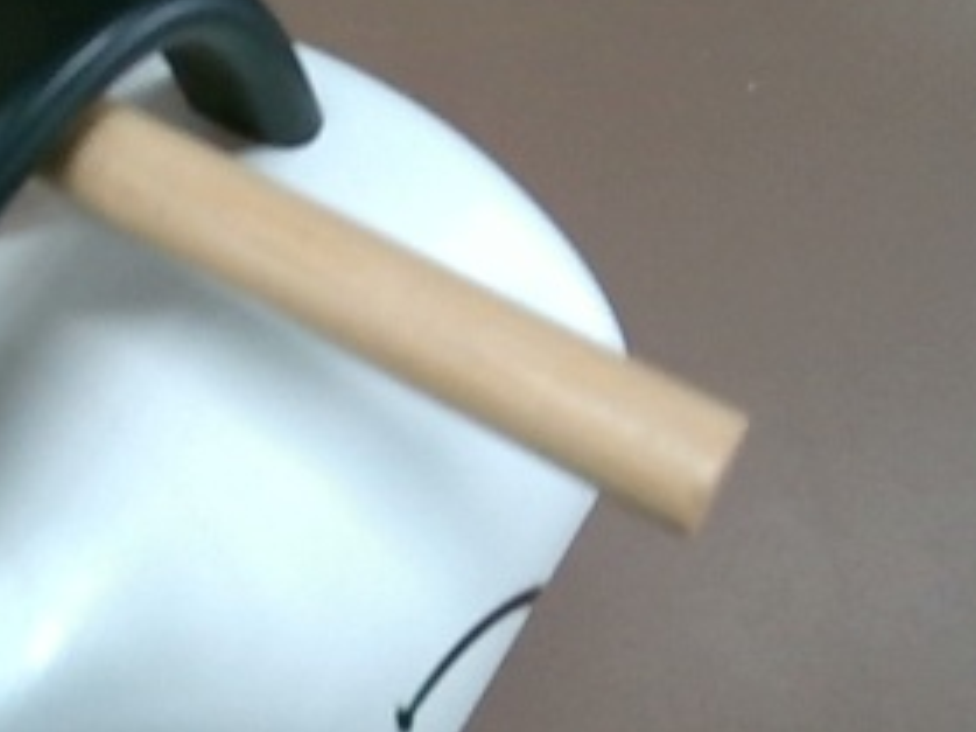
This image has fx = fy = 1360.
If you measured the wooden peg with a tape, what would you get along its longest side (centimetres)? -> Approximately 5.6 cm
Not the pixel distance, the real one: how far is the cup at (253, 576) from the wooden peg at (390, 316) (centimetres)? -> Approximately 3.8 cm
